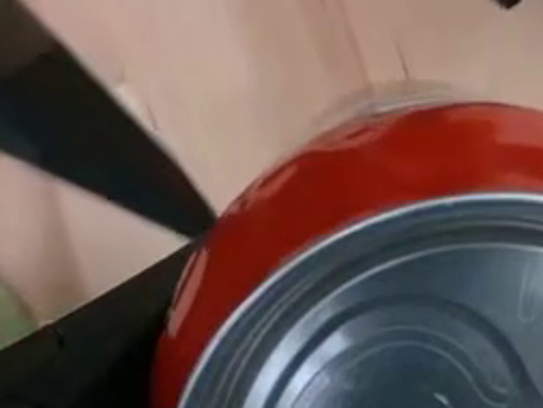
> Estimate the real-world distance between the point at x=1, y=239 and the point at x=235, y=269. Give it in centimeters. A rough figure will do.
25 centimeters
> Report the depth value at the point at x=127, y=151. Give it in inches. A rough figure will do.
6 inches
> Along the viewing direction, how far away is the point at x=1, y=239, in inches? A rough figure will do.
12 inches
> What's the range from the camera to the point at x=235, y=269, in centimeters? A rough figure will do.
7 centimeters
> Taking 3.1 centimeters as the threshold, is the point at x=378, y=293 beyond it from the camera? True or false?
true
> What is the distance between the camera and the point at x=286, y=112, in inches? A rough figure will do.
11 inches
